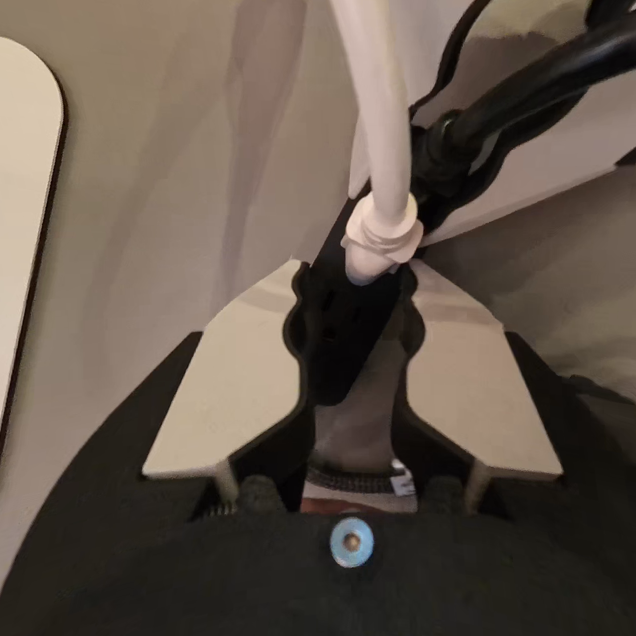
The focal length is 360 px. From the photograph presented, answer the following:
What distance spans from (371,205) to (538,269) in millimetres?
117

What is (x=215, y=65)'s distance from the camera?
160 mm

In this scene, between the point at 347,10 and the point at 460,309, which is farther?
the point at 460,309

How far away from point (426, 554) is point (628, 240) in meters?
0.187

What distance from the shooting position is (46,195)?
0.558 feet

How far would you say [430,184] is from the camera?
104mm

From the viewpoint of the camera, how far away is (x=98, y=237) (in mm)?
174

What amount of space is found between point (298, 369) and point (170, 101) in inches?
5.91

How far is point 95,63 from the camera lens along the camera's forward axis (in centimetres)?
16.4

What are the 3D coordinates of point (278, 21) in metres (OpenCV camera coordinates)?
(-0.016, -0.135, 0.156)

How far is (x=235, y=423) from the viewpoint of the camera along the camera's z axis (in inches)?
2.86

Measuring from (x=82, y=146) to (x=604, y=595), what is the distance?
21.9 cm

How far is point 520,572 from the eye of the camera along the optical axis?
4.6 centimetres

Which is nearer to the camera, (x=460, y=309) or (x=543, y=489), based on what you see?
(x=543, y=489)

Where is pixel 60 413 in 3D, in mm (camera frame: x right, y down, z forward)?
(-116, 43, 185)

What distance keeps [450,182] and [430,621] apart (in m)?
0.101

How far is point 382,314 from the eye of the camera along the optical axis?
5.65 inches

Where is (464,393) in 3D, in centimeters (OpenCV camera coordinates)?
(3.1, 1.5, 7.3)

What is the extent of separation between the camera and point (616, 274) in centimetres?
15.8

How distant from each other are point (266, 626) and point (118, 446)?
4.1 cm
